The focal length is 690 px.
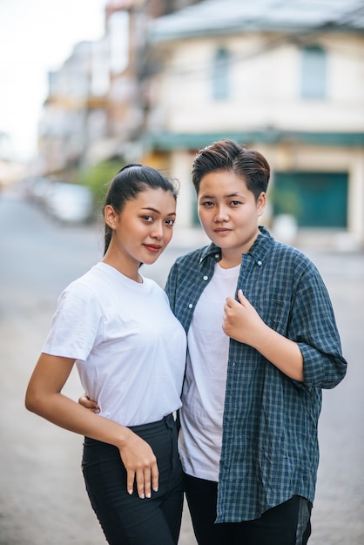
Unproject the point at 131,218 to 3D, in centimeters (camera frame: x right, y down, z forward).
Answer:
(-15, -16, 205)

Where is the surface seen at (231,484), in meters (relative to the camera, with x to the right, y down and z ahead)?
(0.14, 0.62, 2.04)

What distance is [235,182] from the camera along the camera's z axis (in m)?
2.08

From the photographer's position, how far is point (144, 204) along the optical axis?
80.6 inches

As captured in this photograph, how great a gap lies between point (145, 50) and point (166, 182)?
26.4m

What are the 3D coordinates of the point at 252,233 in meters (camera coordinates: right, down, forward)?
(0.22, -0.12, 2.14)

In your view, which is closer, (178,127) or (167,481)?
(167,481)

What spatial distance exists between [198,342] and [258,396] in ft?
0.87

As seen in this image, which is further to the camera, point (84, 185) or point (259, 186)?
point (84, 185)

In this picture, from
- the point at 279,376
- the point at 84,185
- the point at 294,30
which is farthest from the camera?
the point at 84,185

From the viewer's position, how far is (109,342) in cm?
196

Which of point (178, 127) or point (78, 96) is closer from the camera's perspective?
point (178, 127)

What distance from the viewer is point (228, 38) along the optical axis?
955 inches

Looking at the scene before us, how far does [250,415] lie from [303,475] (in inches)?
9.0

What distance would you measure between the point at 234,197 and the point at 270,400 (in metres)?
0.61

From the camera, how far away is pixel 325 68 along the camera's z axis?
2388 cm

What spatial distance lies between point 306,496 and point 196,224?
22625 millimetres

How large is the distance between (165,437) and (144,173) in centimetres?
79

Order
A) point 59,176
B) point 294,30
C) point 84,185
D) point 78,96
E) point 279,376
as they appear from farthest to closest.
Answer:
point 59,176
point 78,96
point 84,185
point 294,30
point 279,376

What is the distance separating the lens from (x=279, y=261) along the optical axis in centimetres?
204

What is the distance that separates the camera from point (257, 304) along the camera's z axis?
2031 mm

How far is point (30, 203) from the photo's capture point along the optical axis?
162ft

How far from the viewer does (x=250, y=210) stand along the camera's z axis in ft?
6.94
